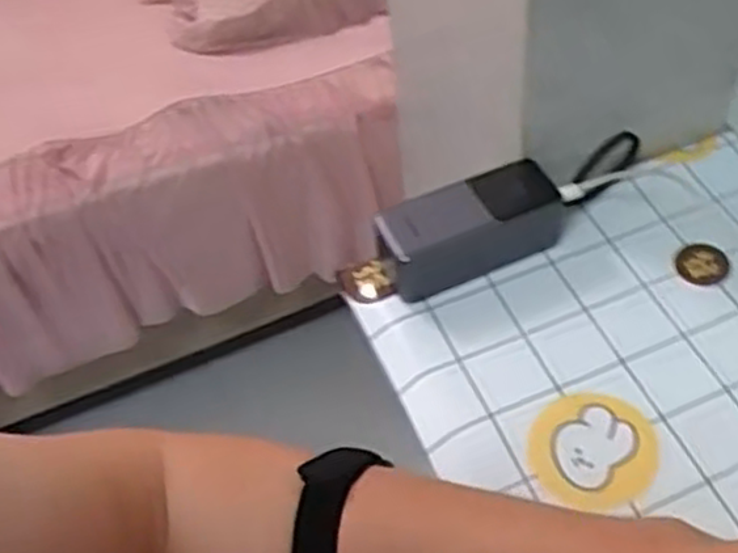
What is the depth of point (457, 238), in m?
0.617
